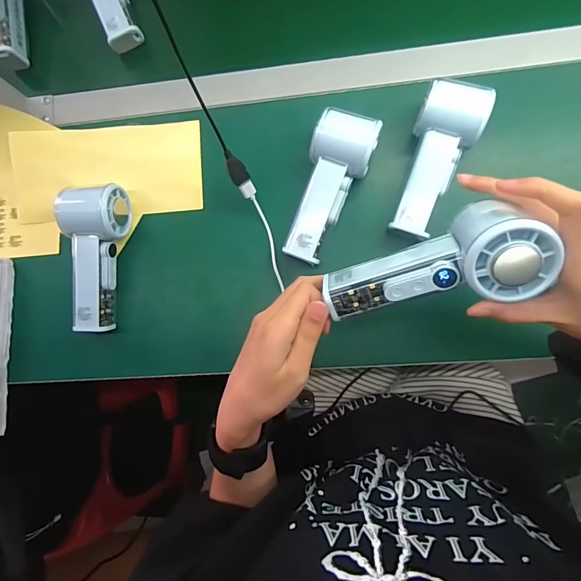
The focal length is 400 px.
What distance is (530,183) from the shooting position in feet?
0.802

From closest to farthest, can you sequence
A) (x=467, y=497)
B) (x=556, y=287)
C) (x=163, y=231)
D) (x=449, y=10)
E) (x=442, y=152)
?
(x=556, y=287) → (x=467, y=497) → (x=442, y=152) → (x=163, y=231) → (x=449, y=10)

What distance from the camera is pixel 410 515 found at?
0.326 meters

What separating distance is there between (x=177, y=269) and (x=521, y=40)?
18.67 inches

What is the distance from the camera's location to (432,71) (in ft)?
1.568

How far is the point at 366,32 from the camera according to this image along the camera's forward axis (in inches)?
30.49

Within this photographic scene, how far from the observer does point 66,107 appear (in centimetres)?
46.2

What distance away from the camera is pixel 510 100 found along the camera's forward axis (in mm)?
392

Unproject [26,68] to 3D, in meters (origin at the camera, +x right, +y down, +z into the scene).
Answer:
(-0.333, -0.280, 0.467)

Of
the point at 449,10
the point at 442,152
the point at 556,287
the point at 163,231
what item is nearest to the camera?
the point at 556,287

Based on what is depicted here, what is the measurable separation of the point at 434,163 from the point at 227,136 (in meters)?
0.213

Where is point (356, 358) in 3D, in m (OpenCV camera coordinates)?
(0.078, 0.079, 0.484)

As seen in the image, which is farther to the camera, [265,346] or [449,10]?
[449,10]

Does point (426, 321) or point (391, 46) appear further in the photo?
point (391, 46)

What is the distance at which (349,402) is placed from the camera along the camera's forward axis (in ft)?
1.743

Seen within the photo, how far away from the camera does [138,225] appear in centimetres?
43.8

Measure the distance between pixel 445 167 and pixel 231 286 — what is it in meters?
0.245

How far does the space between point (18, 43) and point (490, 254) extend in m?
0.570

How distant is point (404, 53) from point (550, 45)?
15.9cm

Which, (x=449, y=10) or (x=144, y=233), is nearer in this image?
(x=144, y=233)

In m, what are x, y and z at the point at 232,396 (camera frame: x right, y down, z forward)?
(-0.046, 0.082, 0.315)

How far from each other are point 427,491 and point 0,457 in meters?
0.439

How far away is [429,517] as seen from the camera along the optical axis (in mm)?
323
